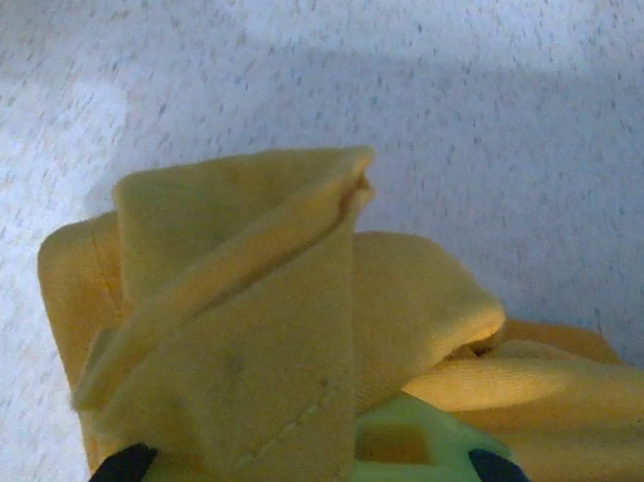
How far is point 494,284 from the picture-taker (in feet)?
0.973

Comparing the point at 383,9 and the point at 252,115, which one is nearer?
the point at 252,115

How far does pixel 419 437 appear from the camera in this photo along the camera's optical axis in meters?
0.070

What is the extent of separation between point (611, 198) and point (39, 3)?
14.71 inches

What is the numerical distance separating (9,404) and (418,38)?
317 millimetres

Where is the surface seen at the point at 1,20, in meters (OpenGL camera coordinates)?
(-0.182, 0.125, -0.256)

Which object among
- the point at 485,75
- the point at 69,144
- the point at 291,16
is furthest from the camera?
the point at 485,75

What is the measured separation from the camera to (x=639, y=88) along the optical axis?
32.7 cm

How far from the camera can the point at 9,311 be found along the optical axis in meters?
0.246

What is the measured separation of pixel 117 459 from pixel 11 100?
265mm

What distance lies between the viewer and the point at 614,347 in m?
0.307

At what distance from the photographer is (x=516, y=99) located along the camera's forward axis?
1.016 feet

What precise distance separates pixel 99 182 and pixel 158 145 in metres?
0.038

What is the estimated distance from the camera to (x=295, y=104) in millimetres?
283

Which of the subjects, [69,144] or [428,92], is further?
[428,92]

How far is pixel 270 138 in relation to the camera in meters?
0.279

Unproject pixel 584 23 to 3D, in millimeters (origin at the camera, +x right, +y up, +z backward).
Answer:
(180, 149, -324)
